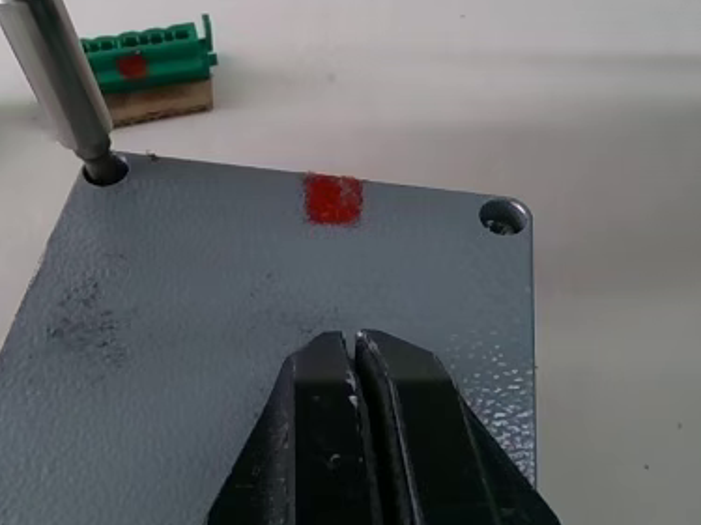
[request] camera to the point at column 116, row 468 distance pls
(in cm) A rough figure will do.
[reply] 9cm.
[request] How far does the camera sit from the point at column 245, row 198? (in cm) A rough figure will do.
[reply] 12cm.
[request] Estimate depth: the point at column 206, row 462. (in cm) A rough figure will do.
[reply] 9cm.
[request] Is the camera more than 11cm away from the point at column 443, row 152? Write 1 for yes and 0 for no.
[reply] 1
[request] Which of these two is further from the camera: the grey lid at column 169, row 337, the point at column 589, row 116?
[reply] The point at column 589, row 116.
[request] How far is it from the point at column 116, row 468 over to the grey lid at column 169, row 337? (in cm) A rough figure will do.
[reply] 2cm.
